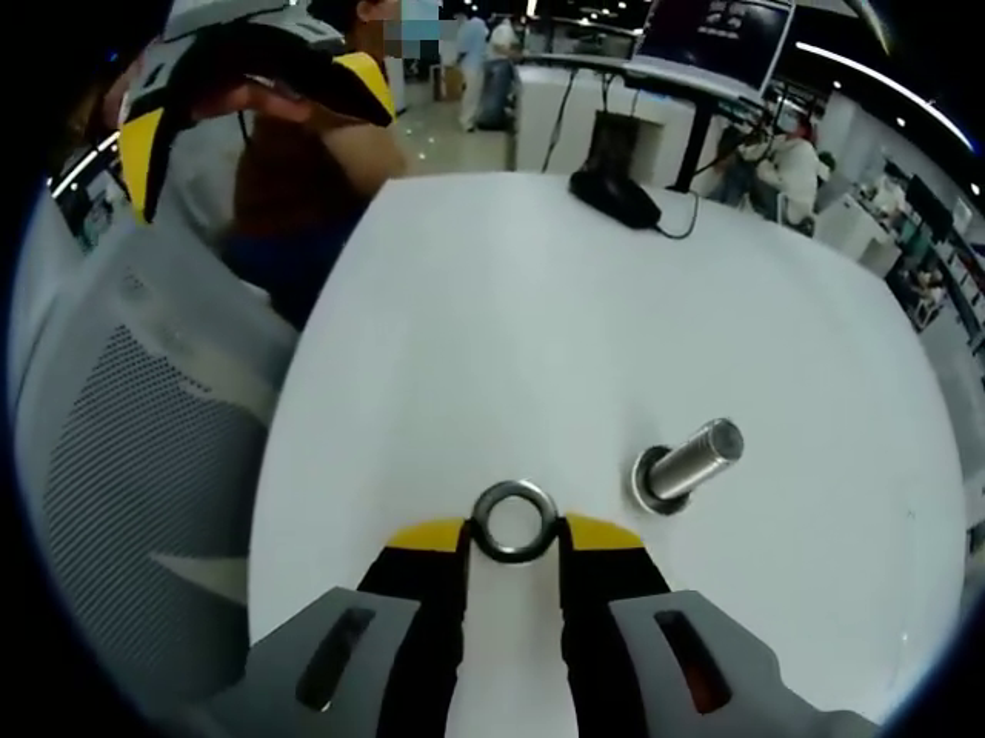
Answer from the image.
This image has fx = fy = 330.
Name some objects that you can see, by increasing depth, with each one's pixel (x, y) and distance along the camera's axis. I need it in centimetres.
silver metal bolt: [662, 478]; 13.3 cm
black computer mouse: [614, 196]; 28.2 cm

